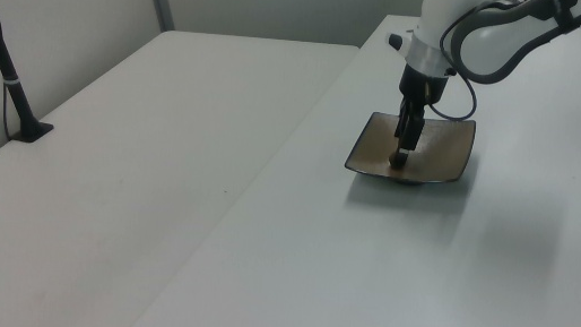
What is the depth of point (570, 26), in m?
0.920
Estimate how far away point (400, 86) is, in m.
1.153
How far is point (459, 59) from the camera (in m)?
0.985
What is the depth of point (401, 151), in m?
1.182
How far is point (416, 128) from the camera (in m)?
1.133
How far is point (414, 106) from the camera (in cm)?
114.5
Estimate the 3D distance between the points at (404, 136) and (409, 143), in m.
0.024
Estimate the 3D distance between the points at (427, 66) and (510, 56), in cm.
17.1
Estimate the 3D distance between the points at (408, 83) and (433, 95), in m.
0.046
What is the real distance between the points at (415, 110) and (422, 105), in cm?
1.4
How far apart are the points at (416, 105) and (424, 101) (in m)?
0.015
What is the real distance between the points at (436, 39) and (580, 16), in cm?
23.1
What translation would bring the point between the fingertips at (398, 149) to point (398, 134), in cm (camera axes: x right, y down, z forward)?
0.2, -3.1, 2.5
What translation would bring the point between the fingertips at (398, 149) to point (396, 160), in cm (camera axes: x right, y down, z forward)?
-0.7, 2.1, -4.7
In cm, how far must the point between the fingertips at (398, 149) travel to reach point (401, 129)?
7.6
